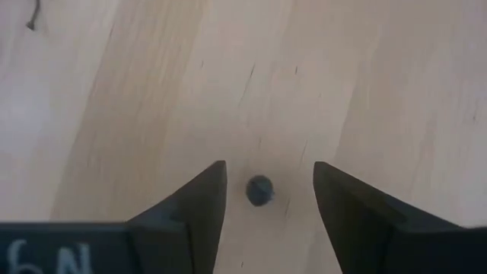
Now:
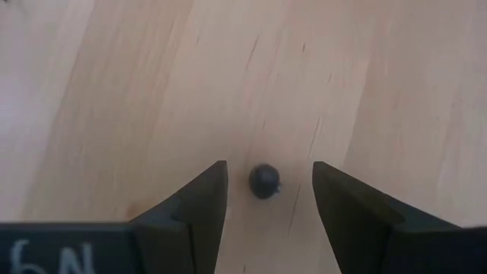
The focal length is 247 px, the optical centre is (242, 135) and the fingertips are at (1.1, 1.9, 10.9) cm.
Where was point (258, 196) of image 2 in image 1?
[253, 203]
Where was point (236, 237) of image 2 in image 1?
[234, 238]
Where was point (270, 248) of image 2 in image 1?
[264, 248]
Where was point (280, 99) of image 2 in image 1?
[275, 117]
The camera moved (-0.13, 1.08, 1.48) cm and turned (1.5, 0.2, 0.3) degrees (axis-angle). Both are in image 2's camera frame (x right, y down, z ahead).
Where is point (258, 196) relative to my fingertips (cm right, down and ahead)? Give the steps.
In image 1: (253, 203)
Lens distortion: small
Without the rotation = (253, 203) rotated by (-1.5, -0.2, -0.3) degrees = (253, 210)
Shift in y = 210 − 196 = 14 px
Pixels from centre = 210 − 135 = 75 px
Depth = (focal length × move down − pixels from centre × move ahead) ÷ shift = (247 × 1.08 − 75 × 1.48) ÷ 14 = (266.76 − 111) ÷ 14 = 155.76 ÷ 14 = 11.1 cm
Right of the camera = (x − centre x) × depth ÷ focal length = (258 − 242) × 11.1 ÷ 247 = 0.7 cm
Down from the camera = (y − centre y) × depth ÷ focal length = (196 − 135) × 11.1 ÷ 247 = 2.7 cm
From the fingertips = (right, down, depth) − fingertips = (0.7, 2.7, 11.1) − (1.1, 1.9, 10.9) = (-0.4, 0.8, 0.2) cm
Between the fingers? yes
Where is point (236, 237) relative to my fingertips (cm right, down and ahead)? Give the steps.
In image 1: (234, 238)
Lens distortion: small
Without the rotation = (234, 238) rotated by (-1.5, -0.2, -0.3) degrees = (234, 246)
Shift in y = 246 − 237 = 9 px, too small to triangulate
Depth by eye ≈ 11.1 cm
Right of the camera = (x − centre x) × depth ÷ focal length = (236 − 242) × 11.1 ÷ 247 = -0.3 cm
Down from the camera = (y − centre y) × depth ÷ focal length = (237 − 135) × 11.1 ÷ 247 = 4.6 cm
From the fingertips = (right, down, depth) − fingertips = (-0.3, 4.6, 11.1) − (1.1, 1.9, 10.9) = (-1.4, 2.7, 0.2) cm
Between the fingers? no
